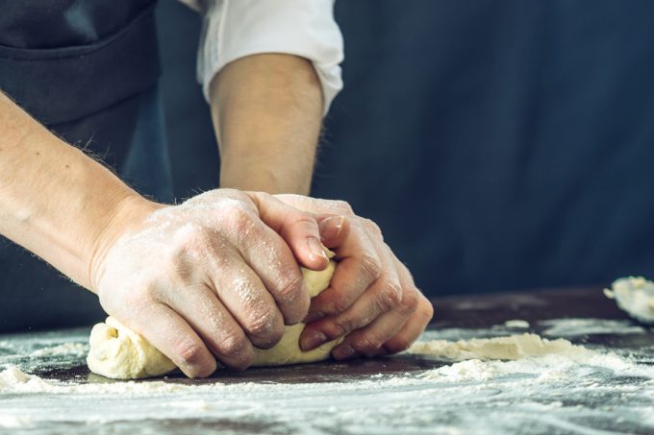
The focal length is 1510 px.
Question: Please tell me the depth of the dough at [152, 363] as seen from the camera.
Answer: 0.99 m

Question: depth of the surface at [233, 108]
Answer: 1.36 m

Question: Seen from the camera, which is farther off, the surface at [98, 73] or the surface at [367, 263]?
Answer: The surface at [98, 73]

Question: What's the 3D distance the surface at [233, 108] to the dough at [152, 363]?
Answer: 0.43 m

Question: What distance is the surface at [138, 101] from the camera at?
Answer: 1.39 m

